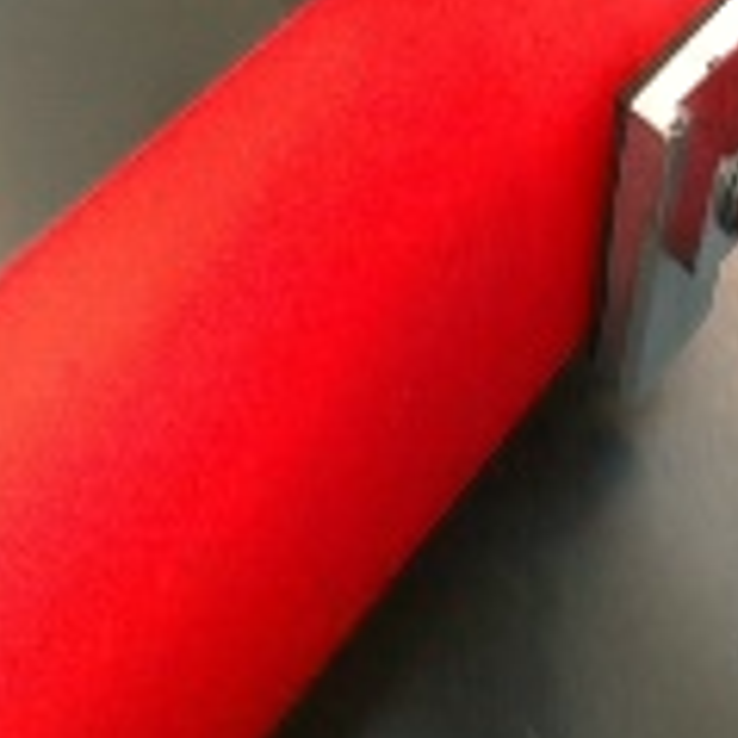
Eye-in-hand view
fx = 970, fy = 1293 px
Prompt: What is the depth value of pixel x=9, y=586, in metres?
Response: 0.101 m

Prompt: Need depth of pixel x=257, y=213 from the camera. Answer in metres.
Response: 0.114 m

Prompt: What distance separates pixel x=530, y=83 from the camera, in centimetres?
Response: 12.3 cm

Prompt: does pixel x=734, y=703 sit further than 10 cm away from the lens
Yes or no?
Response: Yes

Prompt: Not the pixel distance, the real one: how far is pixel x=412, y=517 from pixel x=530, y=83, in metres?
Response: 0.044 m

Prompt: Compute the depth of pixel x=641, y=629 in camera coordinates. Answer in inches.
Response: 5.3 in

